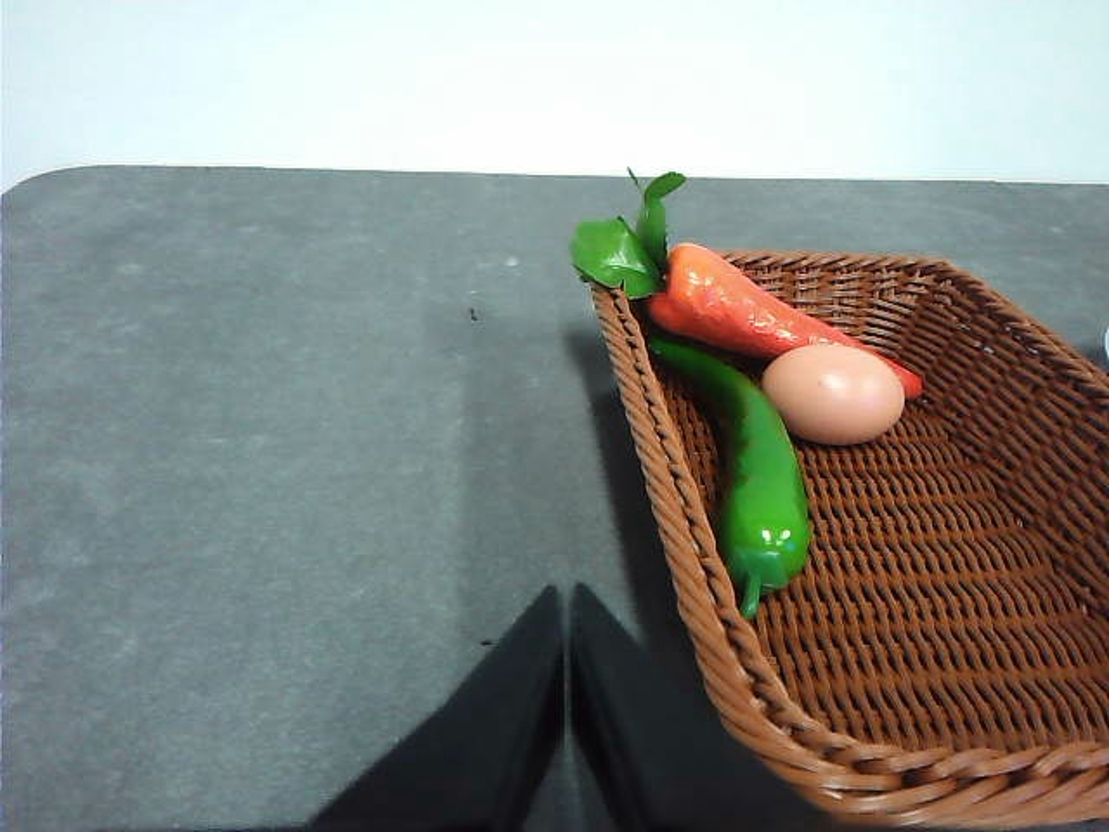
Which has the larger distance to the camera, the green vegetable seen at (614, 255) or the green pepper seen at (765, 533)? The green vegetable
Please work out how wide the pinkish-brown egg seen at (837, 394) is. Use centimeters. 5.8 centimeters
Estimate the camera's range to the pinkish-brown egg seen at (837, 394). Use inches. 13.0 inches
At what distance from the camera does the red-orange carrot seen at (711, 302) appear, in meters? 0.356 meters
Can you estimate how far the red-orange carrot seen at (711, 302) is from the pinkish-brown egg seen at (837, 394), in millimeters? 69 millimeters
